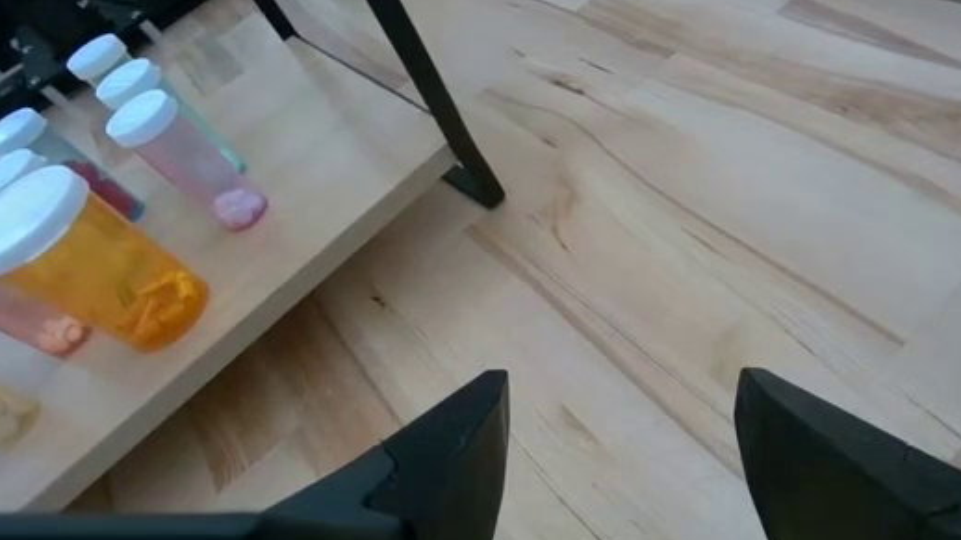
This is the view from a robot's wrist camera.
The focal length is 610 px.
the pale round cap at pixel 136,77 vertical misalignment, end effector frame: 52 mm up
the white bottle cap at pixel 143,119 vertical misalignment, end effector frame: 36 mm up
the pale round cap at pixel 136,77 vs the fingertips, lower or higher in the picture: higher
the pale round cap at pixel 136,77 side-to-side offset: 195 mm to the left
